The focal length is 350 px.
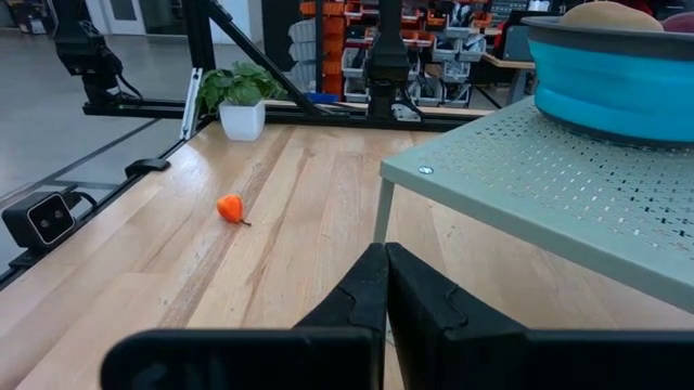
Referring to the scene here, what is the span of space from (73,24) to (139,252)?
0.586 m

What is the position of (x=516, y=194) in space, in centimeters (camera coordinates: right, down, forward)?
(9.7, -0.2, 20.1)

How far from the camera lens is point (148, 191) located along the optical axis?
1.598 ft

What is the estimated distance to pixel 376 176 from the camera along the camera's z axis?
1.810 ft

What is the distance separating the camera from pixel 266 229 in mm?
422

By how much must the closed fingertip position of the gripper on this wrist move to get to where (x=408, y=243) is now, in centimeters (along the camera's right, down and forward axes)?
(5.9, 3.5, 29.9)

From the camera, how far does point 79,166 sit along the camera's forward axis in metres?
2.414

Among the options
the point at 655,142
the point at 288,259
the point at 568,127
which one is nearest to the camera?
the point at 655,142

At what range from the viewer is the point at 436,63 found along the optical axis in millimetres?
2249

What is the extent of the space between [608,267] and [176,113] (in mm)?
795

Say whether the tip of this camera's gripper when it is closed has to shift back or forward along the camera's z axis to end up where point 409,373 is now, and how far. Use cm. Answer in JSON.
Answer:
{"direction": "back", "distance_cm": 3.1}

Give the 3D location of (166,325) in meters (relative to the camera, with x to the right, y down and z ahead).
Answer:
(-0.155, 0.109, 0.297)

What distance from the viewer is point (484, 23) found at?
6.834 feet

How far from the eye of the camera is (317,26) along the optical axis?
8.283 ft

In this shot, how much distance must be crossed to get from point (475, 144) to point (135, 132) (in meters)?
3.278

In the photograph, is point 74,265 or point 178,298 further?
point 74,265

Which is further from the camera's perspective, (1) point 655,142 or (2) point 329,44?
(2) point 329,44

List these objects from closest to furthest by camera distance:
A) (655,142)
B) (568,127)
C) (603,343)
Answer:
(603,343) → (655,142) → (568,127)

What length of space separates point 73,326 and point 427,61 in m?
2.322

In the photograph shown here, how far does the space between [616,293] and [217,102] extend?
0.622 meters

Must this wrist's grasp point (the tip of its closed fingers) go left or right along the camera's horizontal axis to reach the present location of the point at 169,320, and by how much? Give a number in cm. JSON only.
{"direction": "left", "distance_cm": 16.5}

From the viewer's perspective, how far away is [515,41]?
205.8 centimetres

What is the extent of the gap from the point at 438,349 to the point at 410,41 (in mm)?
2357

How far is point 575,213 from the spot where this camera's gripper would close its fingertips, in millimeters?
134

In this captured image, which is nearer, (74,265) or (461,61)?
(74,265)

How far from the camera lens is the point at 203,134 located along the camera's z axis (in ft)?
2.238

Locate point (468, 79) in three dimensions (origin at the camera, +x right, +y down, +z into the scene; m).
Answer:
(0.768, -0.752, 2.229)
